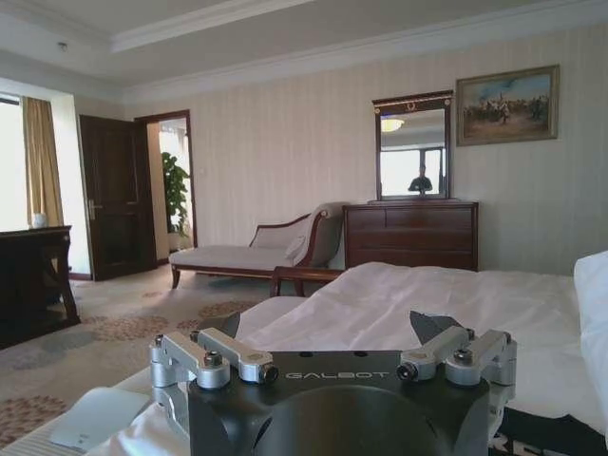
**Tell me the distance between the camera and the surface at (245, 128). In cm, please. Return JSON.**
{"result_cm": 426}

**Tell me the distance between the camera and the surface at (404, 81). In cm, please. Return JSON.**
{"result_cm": 355}

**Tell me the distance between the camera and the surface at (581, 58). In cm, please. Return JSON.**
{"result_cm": 300}

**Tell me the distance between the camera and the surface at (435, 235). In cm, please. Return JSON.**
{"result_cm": 314}

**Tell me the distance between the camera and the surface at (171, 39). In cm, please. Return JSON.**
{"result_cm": 341}

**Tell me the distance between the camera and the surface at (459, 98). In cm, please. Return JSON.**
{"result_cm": 337}

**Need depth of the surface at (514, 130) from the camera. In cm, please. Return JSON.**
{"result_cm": 323}

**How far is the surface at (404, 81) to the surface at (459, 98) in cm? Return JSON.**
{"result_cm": 54}

